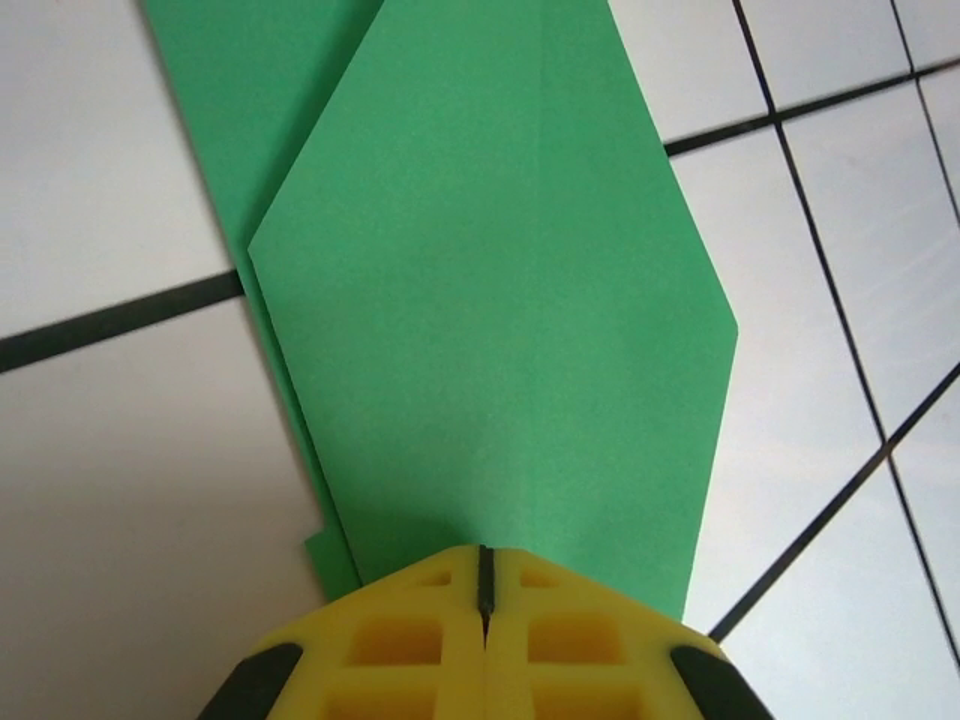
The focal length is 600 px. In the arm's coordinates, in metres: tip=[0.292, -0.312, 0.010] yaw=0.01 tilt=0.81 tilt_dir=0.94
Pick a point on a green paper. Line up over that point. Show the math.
Green paper: at (501, 318)
Going straight down, the gripper lands at: (470, 574)
Offset right in the picture ≈ 0.002 m
Offset up in the picture ≈ 0.042 m
Picture right, in the arm's axes = (cos(yaw), sin(yaw)) = (cos(0.01), sin(0.01)) = (1.000, 0.010)
Picture up, in the arm's axes = (-sin(yaw), cos(yaw)) = (-0.010, 1.000)
Move = offset right · picture right + offset up · picture up = 0.002 · (1.000, 0.010) + 0.042 · (-0.010, 1.000) = (0.002, 0.042) m
New position = tip + move = (0.292, -0.312) + (0.002, 0.042) = (0.294, -0.270) m
Length of the move = √(0.002² + 0.042²) = 0.042 m
Lined up before the move (within 0.02 m)? 0.042 ≥ 0.02, so no
